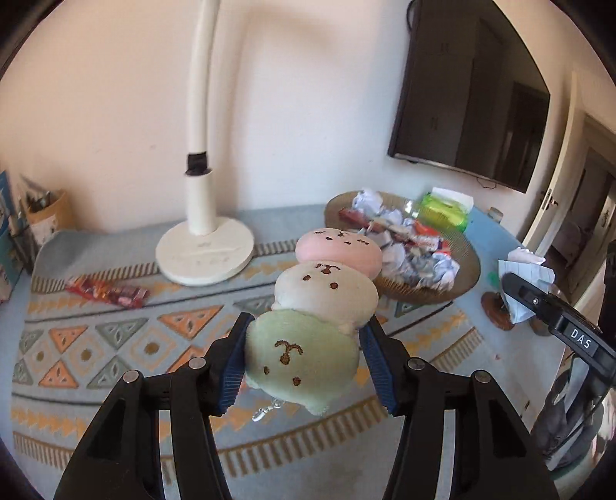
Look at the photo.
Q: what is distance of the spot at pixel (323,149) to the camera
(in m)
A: around 0.43 metres
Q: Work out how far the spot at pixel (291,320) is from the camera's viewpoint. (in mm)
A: around 92 millimetres
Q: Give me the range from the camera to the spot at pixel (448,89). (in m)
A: around 0.31 metres
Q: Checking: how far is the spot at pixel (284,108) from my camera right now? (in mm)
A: around 349 millimetres
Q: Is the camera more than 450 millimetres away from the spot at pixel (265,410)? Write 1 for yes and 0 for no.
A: 0
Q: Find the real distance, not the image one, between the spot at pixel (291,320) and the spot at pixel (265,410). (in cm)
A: around 16 centimetres
